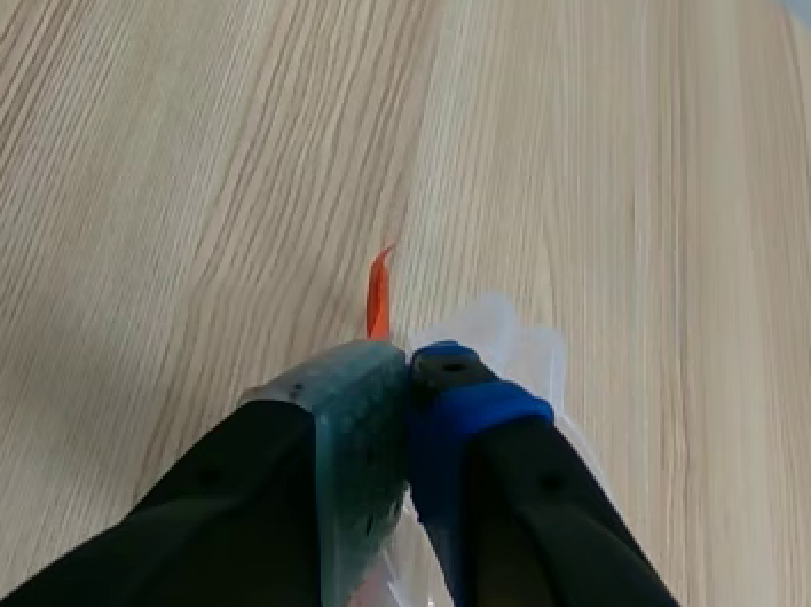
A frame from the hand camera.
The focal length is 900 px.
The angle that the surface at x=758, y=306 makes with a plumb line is 90°.
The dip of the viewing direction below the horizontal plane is 49°.
